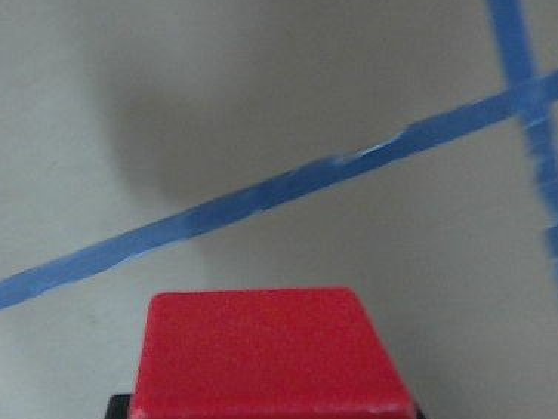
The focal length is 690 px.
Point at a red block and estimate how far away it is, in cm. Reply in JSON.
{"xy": [271, 413], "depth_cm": 12.3}
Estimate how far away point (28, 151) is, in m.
0.23
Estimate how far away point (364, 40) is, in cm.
21.7
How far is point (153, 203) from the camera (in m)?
0.23
